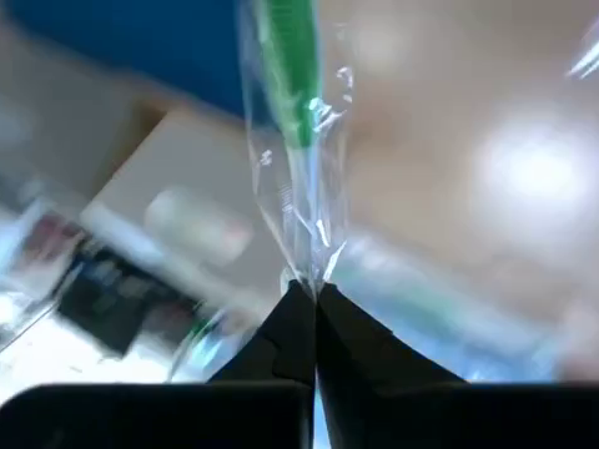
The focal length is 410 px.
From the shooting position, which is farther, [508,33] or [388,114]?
[388,114]

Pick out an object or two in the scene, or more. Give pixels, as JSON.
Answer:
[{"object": "green toothbrush", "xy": [291, 62]}]

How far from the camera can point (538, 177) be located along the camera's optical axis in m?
0.16

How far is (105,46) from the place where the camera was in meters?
0.22

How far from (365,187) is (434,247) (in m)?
0.07

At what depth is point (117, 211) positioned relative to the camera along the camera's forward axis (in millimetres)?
220

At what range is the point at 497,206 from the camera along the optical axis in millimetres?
190

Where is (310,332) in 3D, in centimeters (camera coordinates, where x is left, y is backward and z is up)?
(-0.2, -7.6, -2.0)

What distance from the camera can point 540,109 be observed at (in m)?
0.13

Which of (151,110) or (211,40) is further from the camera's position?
(151,110)

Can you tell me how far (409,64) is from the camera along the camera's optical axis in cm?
13.9

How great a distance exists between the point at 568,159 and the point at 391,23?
0.08 meters

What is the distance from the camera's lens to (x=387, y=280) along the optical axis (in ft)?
1.16

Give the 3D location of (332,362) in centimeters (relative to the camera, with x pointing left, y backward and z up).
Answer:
(-0.7, -8.2, -2.8)

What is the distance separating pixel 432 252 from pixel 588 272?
8.7 cm

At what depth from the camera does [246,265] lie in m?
0.22

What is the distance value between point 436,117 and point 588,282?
0.429ft

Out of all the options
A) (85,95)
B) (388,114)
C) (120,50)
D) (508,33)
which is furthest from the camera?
(85,95)
